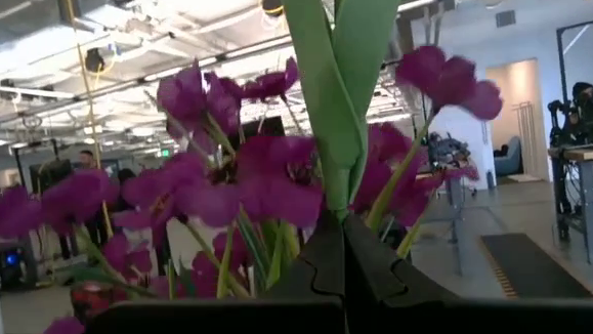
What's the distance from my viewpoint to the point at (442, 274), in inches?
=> 103.1 inches
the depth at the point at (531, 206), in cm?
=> 394.0 centimetres
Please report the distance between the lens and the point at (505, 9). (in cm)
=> 364.3 centimetres
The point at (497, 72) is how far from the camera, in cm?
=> 407.9 centimetres
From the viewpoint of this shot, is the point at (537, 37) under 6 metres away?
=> Yes
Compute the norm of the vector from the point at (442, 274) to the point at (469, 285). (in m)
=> 0.247 metres
